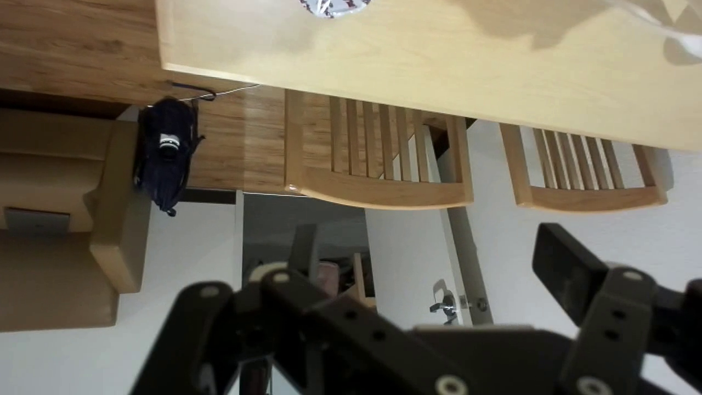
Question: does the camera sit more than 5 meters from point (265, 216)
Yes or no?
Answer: no

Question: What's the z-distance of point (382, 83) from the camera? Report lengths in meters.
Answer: 0.67 meters, roughly.

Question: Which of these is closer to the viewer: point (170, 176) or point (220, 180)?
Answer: Point (170, 176) is in front.

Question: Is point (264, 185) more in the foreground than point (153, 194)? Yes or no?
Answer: no

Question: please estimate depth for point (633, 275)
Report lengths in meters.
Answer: 0.12 meters or so.

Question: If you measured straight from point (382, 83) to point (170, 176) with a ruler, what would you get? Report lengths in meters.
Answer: Straight line: 1.39 meters.

